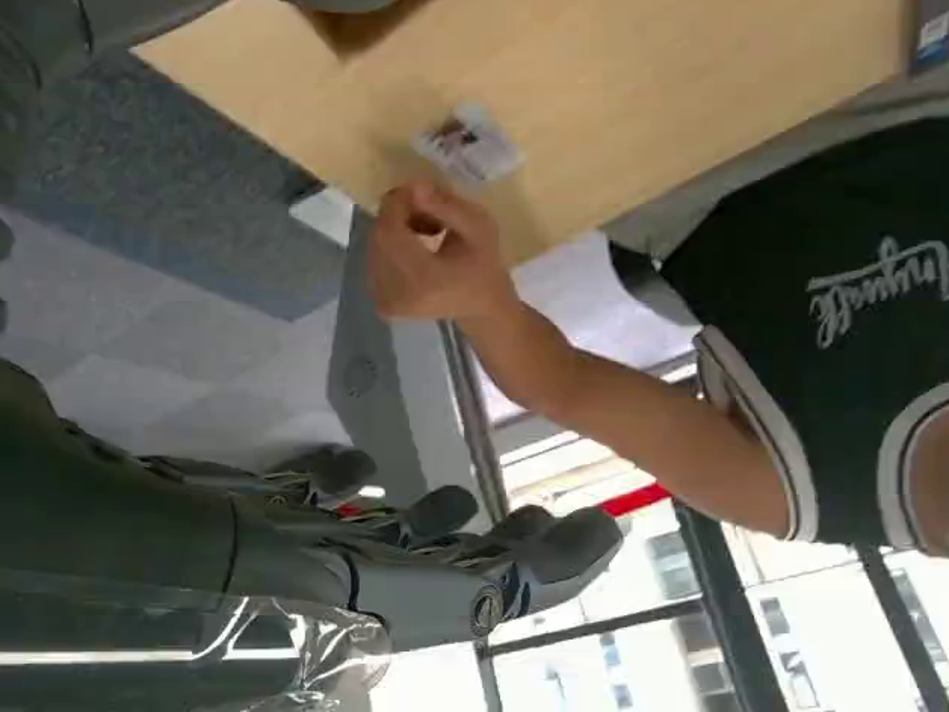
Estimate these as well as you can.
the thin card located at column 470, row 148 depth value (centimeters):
47.5
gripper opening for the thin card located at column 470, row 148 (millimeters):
51
